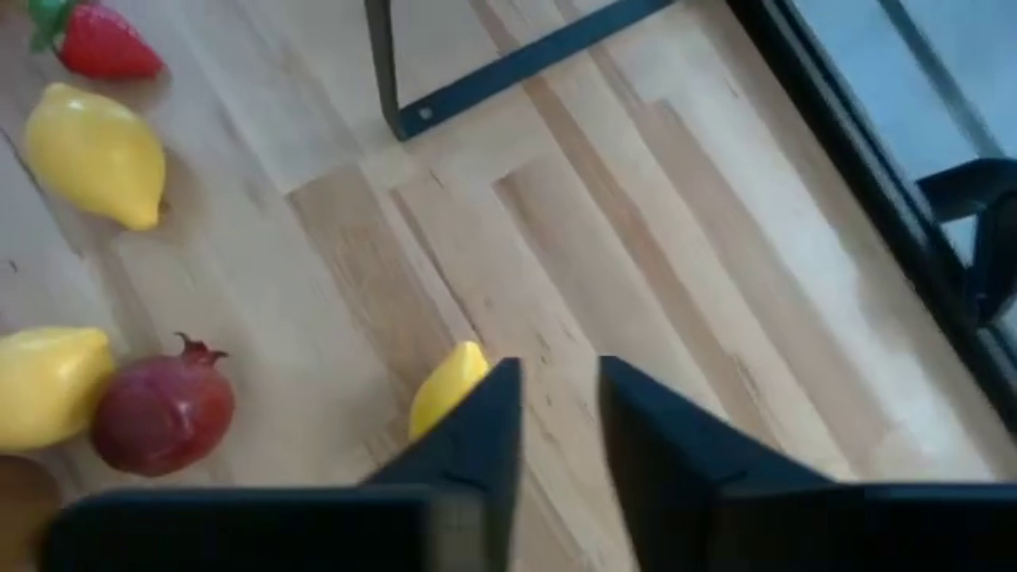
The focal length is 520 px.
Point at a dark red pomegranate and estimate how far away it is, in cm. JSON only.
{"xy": [161, 415], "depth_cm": 19.1}
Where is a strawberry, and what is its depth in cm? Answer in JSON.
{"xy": [96, 46], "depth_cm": 22.3}
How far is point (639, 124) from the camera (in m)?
0.297
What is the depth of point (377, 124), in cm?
27.1
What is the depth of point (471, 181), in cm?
27.6
